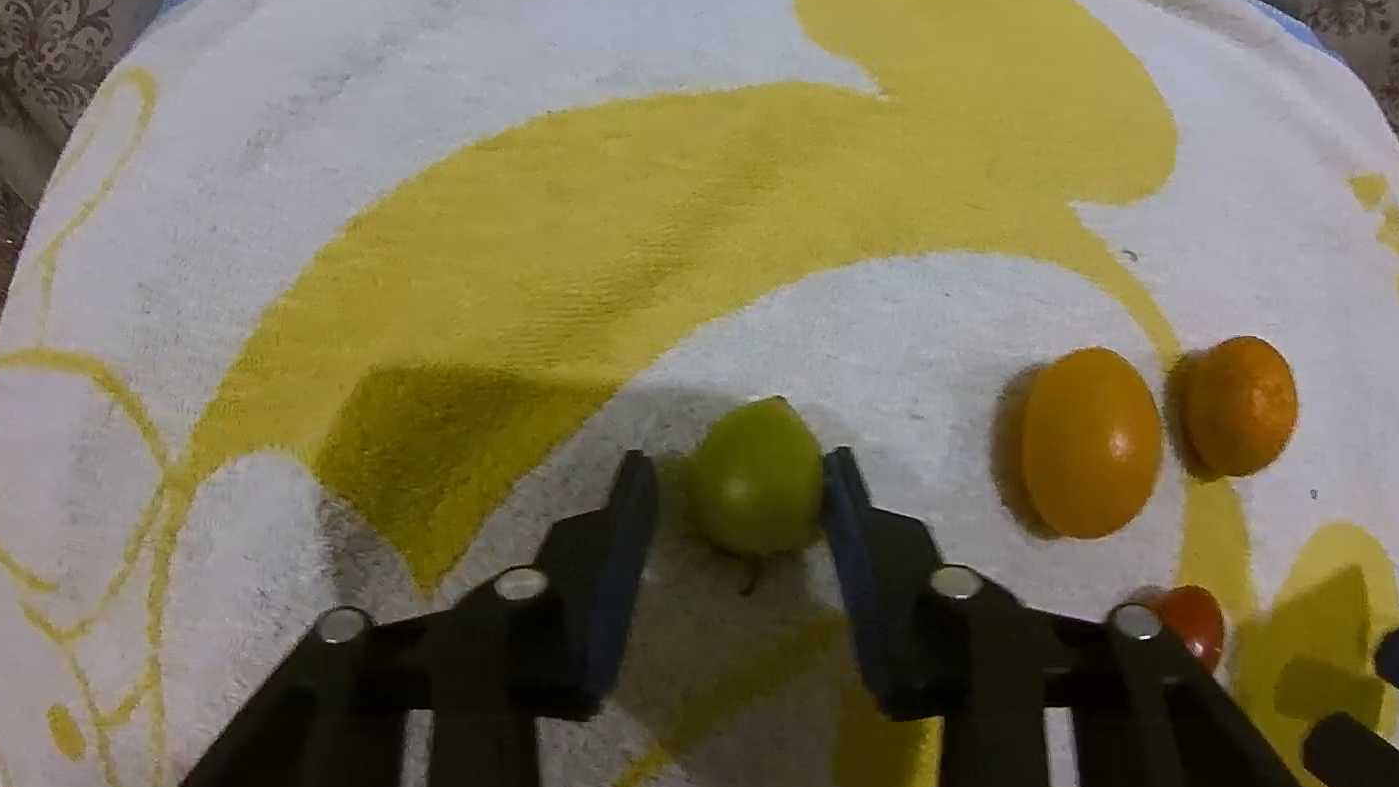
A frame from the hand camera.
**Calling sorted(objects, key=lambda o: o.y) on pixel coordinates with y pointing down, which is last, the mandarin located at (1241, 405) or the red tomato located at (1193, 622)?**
The red tomato.

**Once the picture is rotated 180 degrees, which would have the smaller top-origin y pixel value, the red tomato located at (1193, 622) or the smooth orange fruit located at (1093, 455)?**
The red tomato.

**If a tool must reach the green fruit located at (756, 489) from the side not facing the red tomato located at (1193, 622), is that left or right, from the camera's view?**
Left.

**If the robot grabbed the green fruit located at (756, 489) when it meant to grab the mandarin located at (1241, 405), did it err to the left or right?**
Left.

